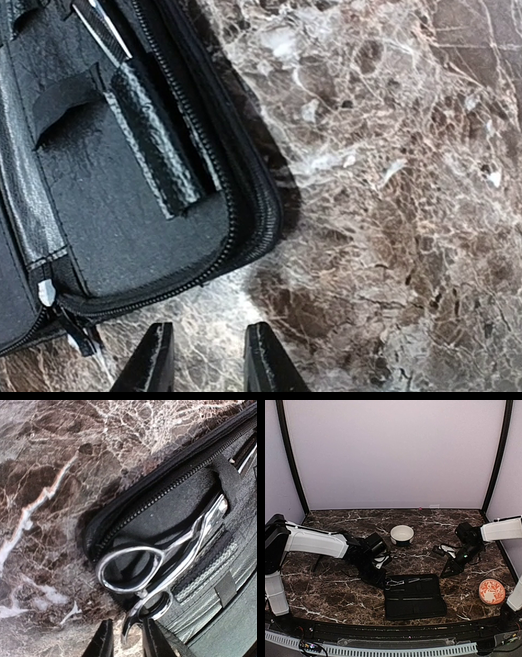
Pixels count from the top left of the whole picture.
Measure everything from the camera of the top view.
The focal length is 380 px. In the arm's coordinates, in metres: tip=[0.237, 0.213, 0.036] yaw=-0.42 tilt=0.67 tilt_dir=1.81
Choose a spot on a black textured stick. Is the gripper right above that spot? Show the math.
Black textured stick: at (153, 148)
Going straight down, the gripper lands at: (209, 338)
Offset right in the picture ≈ -0.026 m
Offset up in the picture ≈ 0.054 m
Picture right, in the arm's axes = (cos(yaw), sin(yaw)) = (cos(-0.42), sin(-0.42)) = (0.913, -0.408)
Picture up, in the arm's axes = (-sin(yaw), cos(yaw)) = (0.408, 0.913)
Move = offset right * picture right + offset up * picture up = -0.026 * (0.913, -0.408) + 0.054 * (0.408, 0.913) = (-0.002, 0.060) m
Target = tip + move = (0.237, 0.213) + (-0.002, 0.060) = (0.235, 0.273) m
Distance to move = sqrt((-0.002)^2 + 0.060^2) = 0.060 m
Lined up (within 0.02 m)? 0.060 >= 0.02, so no
